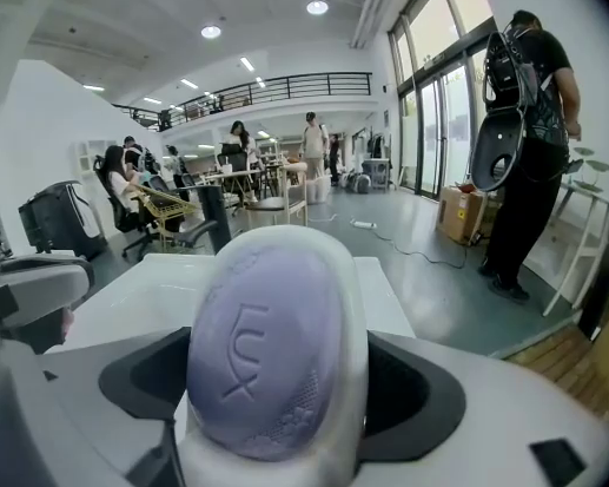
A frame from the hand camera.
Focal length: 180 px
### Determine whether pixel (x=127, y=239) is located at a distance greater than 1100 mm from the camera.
yes

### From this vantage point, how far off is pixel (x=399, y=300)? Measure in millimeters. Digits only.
937

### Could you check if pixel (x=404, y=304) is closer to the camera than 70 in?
yes

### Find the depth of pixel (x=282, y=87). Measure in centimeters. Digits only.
451.1

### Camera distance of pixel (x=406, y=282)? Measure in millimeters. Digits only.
1071

